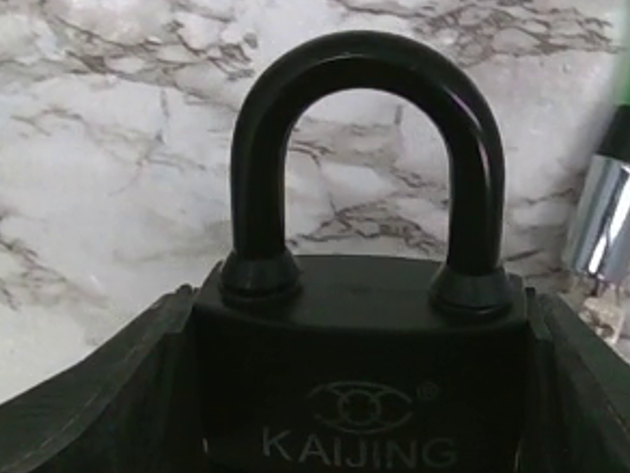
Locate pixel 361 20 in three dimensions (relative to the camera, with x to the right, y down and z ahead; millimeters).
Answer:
(15, -69, 268)

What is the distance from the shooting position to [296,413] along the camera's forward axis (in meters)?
0.129

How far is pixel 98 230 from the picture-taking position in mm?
275

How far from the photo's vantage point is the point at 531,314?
0.130 meters

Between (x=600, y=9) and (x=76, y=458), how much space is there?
0.242 m

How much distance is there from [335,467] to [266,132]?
52 mm

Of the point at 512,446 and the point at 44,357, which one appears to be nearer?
the point at 512,446

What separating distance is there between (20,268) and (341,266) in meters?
0.163

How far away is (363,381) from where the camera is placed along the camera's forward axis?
4.93 inches

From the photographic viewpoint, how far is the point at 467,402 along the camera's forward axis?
4.95 inches

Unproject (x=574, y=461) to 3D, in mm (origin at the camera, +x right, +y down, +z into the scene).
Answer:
(30, 26, 97)

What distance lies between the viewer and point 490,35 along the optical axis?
0.272 meters

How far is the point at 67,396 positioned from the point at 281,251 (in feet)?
0.151

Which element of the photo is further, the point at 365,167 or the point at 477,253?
the point at 365,167

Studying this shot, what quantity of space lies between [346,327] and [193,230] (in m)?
0.159

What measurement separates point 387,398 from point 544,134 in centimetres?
17.9

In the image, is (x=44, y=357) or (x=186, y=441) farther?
(x=44, y=357)

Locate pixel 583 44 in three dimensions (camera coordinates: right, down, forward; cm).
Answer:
(9.0, -6.5, 27.5)

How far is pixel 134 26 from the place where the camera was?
263 mm

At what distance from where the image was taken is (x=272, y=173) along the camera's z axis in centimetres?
13.0

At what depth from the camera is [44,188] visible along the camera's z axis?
0.271 metres
